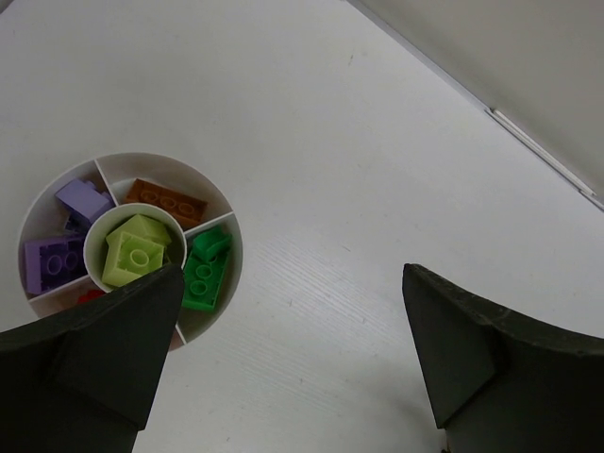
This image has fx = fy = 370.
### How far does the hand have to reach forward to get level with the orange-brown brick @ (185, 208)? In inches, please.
The orange-brown brick @ (185, 208) is 5 in ahead.

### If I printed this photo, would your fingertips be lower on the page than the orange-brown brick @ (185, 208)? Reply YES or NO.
YES.

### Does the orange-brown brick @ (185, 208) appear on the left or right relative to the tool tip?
Going by the photo, left.

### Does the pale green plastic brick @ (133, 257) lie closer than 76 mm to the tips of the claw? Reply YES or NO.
NO

